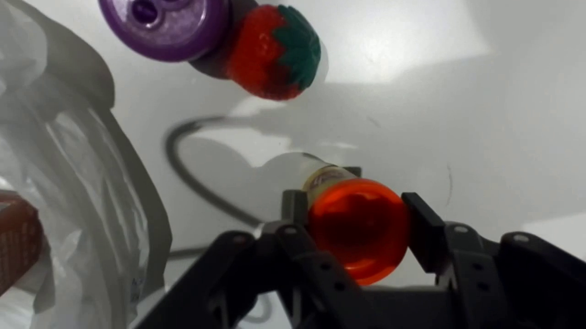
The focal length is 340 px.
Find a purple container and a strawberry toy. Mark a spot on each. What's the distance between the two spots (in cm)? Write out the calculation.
Purple container: pixel (169, 29), depth ≈ 12.2 cm
Strawberry toy: pixel (274, 52), depth ≈ 14.2 cm
Difference across the image ≈ 3.7 cm
Depth difference = 14.2 − 12.2 = 2.0 cm
Straight-line distance = √(difference across the image² + depth difference²) = √(3.7² + 2.0²) = 4.2 cm
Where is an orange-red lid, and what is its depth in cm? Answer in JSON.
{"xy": [359, 233], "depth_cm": 15.4}
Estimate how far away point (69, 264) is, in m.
0.158
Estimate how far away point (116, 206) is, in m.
0.179
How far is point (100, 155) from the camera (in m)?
0.175
